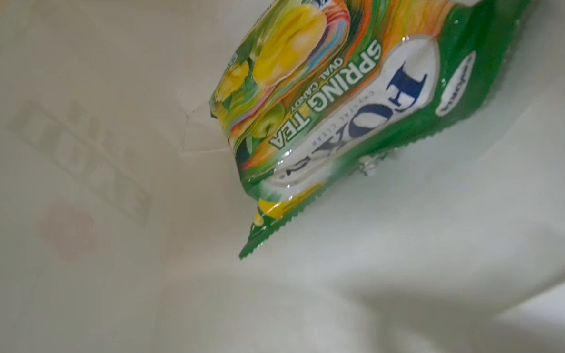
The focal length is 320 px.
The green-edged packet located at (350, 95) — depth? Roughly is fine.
Roughly 0.17 m from the viewpoint.
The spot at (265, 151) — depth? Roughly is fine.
Roughly 0.19 m from the viewpoint.
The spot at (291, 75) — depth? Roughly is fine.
Roughly 0.20 m from the viewpoint.
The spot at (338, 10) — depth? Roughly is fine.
Roughly 0.19 m from the viewpoint.
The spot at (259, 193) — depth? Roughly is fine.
Roughly 0.18 m from the viewpoint.
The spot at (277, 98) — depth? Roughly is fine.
Roughly 0.20 m from the viewpoint.
